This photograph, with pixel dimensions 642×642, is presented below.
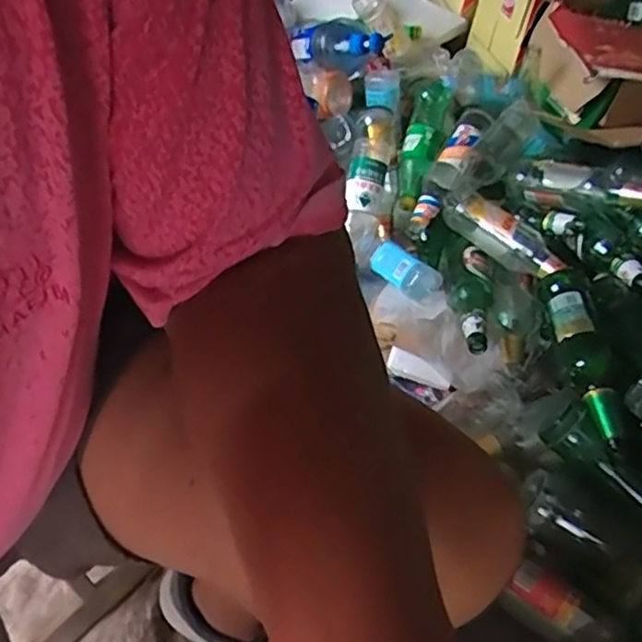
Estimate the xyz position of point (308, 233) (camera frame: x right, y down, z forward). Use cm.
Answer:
(-0.6, -4.2, 31.0)

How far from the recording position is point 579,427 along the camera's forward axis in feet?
2.59

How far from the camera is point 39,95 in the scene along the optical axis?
0.20m

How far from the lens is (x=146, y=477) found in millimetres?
354

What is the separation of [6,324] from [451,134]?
0.97 m

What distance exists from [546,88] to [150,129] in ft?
3.50

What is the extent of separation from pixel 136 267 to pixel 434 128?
2.997 feet

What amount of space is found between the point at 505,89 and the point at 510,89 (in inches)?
0.46

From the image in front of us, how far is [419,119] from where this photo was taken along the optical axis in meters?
1.14

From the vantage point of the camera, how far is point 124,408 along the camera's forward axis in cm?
37.0

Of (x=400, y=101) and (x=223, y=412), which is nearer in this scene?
(x=223, y=412)

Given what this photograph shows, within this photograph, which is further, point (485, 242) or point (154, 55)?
point (485, 242)

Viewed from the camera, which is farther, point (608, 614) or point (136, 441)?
point (608, 614)

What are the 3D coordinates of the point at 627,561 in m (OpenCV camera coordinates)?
(0.344, 0.270, 0.722)

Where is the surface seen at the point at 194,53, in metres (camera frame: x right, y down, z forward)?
(-0.046, -0.096, 0.232)

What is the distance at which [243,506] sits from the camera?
22.8 cm

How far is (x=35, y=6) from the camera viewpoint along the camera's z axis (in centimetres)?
18.3

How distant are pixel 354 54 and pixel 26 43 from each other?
1030 mm

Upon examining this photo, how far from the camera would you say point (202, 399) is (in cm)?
29.0

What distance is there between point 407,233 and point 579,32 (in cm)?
42.4

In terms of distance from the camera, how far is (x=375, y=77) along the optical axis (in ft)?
3.78

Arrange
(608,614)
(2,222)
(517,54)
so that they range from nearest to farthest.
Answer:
(2,222) → (608,614) → (517,54)

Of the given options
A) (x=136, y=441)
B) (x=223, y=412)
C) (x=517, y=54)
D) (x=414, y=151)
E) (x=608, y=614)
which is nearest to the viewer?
(x=223, y=412)
